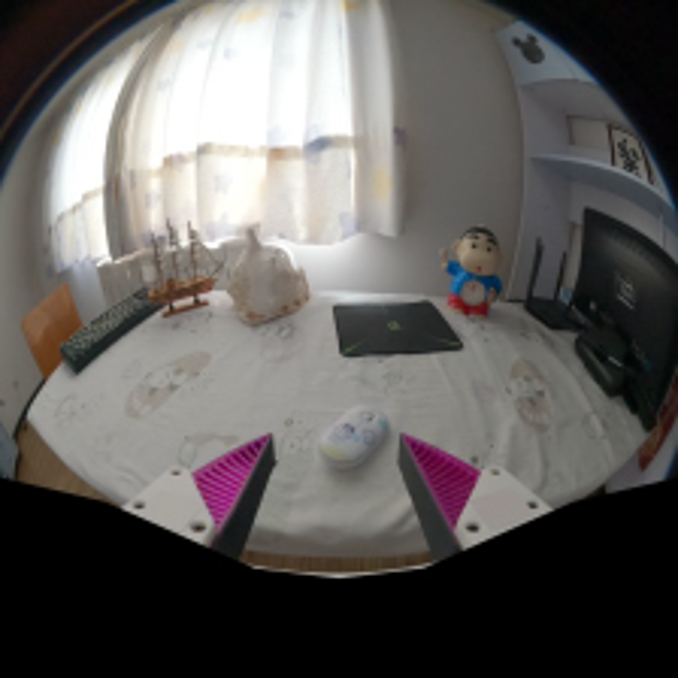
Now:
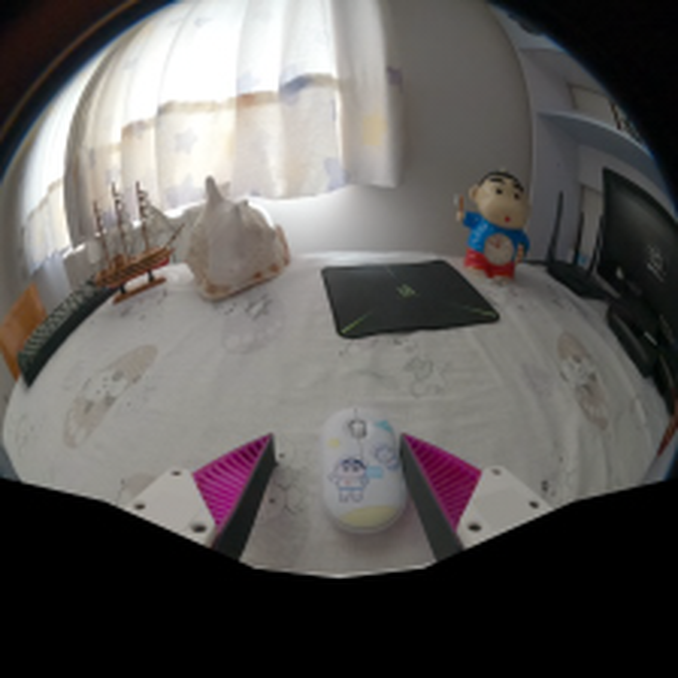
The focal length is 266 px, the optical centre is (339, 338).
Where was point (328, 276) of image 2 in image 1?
[337, 312]
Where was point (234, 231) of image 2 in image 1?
[270, 275]
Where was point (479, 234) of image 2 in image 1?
[459, 280]
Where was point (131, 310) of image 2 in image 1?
[182, 324]
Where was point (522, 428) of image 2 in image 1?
[460, 420]
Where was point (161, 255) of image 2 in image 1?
[207, 283]
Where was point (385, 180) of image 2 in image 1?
[389, 230]
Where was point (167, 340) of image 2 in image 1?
[218, 349]
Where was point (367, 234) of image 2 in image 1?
[372, 276]
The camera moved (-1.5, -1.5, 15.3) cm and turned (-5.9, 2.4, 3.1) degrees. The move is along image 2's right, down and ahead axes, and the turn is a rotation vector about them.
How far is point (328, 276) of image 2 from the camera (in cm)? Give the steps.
Same point in image 1: (337, 312)
Lens distortion: small
Corrected for the turn = (337, 312) rotated by (5.9, -2.4, -3.1) degrees = (324, 284)
Shift in y = 284 − 276 = 8 px, too small to triangulate
Estimated depth ≈ 44.0 cm
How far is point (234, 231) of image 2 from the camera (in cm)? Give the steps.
Same point in image 1: (270, 275)
Lens distortion: too large to triangulate
Estimated depth ≈ 34.7 cm
